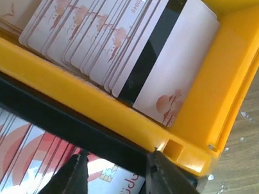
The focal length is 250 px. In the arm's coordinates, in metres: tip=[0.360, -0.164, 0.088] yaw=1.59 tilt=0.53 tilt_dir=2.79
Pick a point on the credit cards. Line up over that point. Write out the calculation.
Credit cards: pixel (122, 45)
Going straight down, the gripper lands at: (116, 168)
Gap right in the picture ≈ 0.017 m
Gap up in the picture ≈ 0.059 m
Picture right, in the arm's axes = (cos(yaw), sin(yaw)) = (cos(1.59), sin(1.59)) = (-0.019, 1.000)
Picture up, in the arm's axes = (-sin(yaw), cos(yaw)) = (-1.000, -0.019)
Move = gap right × picture right + gap up × picture up = 0.017 × (-0.019, 1.000) + 0.059 × (-1.000, -0.019) = (-0.059, 0.016) m
Target = tip + move = (0.360, -0.164) + (-0.059, 0.016) = (0.301, -0.148) m
Distance to move = √((-0.059)² + 0.016²) = 0.061 m
Lined up to begin with (within 0.02 m)? 0.061 ≥ 0.02, so no
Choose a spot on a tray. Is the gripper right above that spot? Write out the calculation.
Tray: pixel (244, 83)
Going straight down, the gripper lands at: (116, 168)
Gap right in the picture ≈ 0.085 m
Gap up in the picture ≈ 0.033 m
Picture right, in the arm's axes = (cos(yaw), sin(yaw)) = (cos(1.59), sin(1.59)) = (-0.019, 1.000)
Picture up, in the arm's axes = (-sin(yaw), cos(yaw)) = (-1.000, -0.019)
Move = gap right × picture right + gap up × picture up = 0.085 × (-0.019, 1.000) + 0.033 × (-1.000, -0.019) = (-0.035, 0.084) m
Target = tip + move = (0.360, -0.164) + (-0.035, 0.084) = (0.325, -0.080) m
Distance to move = √((-0.035)² + 0.084²) = 0.091 m
Lined up (within 0.02 m)? 0.091 ≥ 0.02, so no
